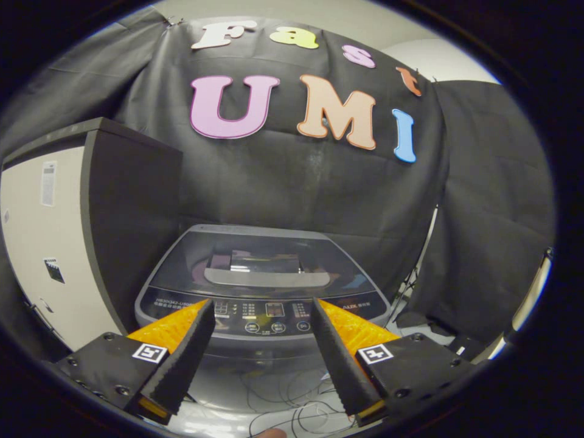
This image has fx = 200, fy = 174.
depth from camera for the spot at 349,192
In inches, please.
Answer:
I'd estimate 26.3 inches.
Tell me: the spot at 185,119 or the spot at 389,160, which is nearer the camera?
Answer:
The spot at 185,119 is the nearer one.
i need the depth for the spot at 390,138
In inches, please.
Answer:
It's about 25.8 inches away.
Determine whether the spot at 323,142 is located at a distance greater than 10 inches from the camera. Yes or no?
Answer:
Yes.
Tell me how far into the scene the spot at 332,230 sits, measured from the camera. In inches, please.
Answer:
Its depth is about 27.3 inches.
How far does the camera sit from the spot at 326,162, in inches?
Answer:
That's 24.5 inches.
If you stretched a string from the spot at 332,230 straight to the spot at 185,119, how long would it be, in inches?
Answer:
Best guess: 26.2 inches.
